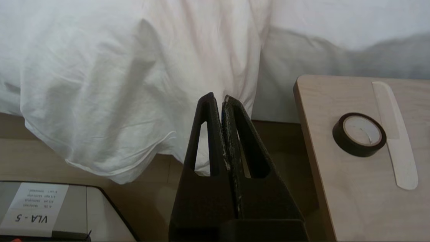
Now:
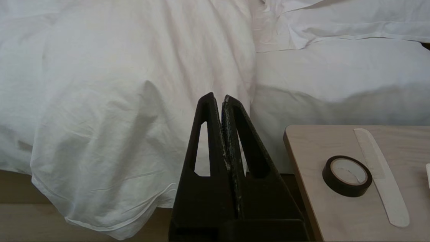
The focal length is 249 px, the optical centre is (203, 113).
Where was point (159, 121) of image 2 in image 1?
[157, 67]
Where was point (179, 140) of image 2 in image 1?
[180, 90]
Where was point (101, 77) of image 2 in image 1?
[88, 12]
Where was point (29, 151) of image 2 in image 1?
[18, 94]
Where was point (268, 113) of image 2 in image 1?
[279, 60]
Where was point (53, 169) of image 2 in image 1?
[45, 115]
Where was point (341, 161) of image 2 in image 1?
[354, 118]
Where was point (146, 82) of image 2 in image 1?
[142, 20]
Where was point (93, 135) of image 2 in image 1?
[84, 81]
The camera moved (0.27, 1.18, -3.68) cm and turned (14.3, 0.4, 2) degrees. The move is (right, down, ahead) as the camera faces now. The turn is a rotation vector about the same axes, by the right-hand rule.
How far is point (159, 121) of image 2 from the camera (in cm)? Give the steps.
Match in image 1: (157, 67)
Lens distortion: small
Corrected for the turn = (157, 67) rotated by (-14.3, -0.4, -2) degrees = (155, 131)
Shift in y = 131 - 121 = 10 px
Pixels from centre = 131 - 113 = 18 px
Depth = (focal length × move down - pixels from centre × move ahead) / shift = (249 × 1.18 - 18 × (-3.68)) / 10 = (293.82 - (-66.24)) / 10 = 360.06 / 10 = 36.0 cm
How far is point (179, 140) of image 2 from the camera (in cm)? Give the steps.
Match in image 1: (180, 90)
Lens distortion: small
Corrected for the turn = (180, 90) rotated by (-14.3, -0.4, -2) degrees = (178, 153)
Shift in y = 153 - 140 = 13 px
Pixels from centre = 153 - 113 = 40 px
Depth = (focal length × move down - pixels from centre × move ahead) / shift = (249 × 1.18 - 40 × (-3.68)) / 13 = (293.82 - (-147.2)) / 13 = 441.02 / 13 = 33.9 cm
